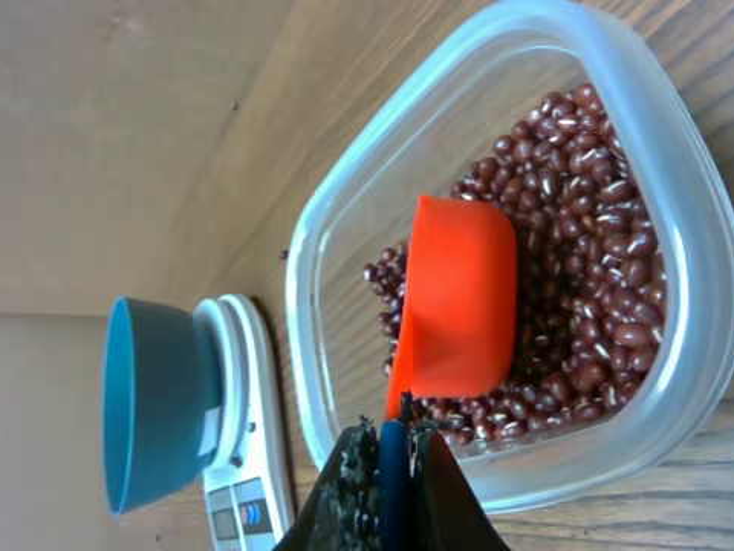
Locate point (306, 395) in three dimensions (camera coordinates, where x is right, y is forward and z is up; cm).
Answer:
(-2.3, 19.5, -4.7)

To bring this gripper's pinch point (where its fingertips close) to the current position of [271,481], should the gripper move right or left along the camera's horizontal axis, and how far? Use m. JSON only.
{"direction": "left", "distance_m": 0.075}

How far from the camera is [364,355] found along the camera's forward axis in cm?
29.6

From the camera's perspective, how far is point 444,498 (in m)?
0.066

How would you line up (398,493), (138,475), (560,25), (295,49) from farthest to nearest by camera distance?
1. (295,49)
2. (138,475)
3. (560,25)
4. (398,493)

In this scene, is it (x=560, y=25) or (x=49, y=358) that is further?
(x=49, y=358)

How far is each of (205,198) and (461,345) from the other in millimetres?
547

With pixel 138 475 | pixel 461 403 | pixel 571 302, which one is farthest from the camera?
pixel 138 475

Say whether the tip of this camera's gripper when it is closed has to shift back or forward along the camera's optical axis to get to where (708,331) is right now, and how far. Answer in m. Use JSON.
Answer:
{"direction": "back", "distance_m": 0.018}

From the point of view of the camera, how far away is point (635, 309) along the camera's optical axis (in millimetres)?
115

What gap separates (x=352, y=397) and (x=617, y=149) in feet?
0.736

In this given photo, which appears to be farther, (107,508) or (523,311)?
(107,508)

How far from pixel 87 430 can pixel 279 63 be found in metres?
0.925

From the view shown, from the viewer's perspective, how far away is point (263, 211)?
45.0cm

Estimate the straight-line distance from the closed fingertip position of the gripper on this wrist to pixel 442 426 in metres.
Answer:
0.095

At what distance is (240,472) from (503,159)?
33.5cm

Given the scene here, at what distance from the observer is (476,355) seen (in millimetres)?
133

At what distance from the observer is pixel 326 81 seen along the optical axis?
36.2 centimetres

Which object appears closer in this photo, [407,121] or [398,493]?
[398,493]

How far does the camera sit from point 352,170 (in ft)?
0.581

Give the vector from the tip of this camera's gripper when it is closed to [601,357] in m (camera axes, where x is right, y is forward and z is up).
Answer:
(0.053, 0.030, 0.013)

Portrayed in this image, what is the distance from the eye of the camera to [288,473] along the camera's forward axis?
37.4 cm

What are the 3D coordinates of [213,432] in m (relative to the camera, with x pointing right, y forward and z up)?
(-0.114, 0.382, -0.117)

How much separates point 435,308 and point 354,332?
0.591 ft

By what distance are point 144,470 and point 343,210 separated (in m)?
0.261

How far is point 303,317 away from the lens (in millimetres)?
206

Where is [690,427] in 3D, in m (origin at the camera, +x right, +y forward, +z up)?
(0.056, 0.082, -0.027)
